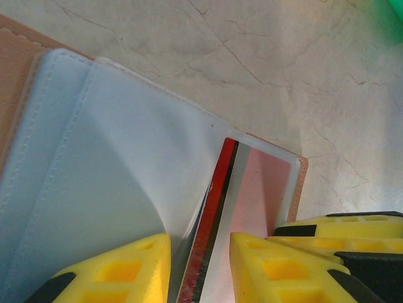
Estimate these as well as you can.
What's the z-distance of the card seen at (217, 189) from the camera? 10 centimeters
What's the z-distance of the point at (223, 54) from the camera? 11 centimeters
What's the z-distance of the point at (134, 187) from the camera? 8 centimeters
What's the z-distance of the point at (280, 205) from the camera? 14 centimeters
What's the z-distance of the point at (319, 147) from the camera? 16 centimeters
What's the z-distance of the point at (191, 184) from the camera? 10 centimeters
